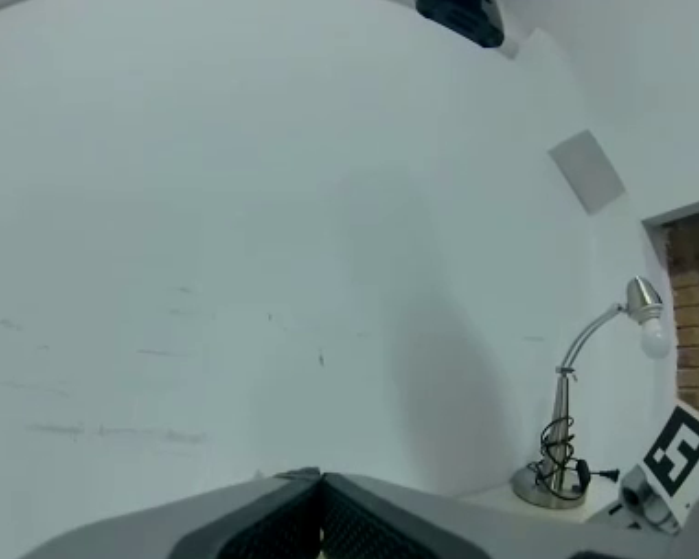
Looking at the point at (x=229, y=210) and the point at (x=554, y=214), what sits nearer the lens is the point at (x=229, y=210).
The point at (x=563, y=289) appears at a camera distance of 610 millimeters.
Judging by eye, the point at (x=352, y=451) is 358 millimeters from the camera.
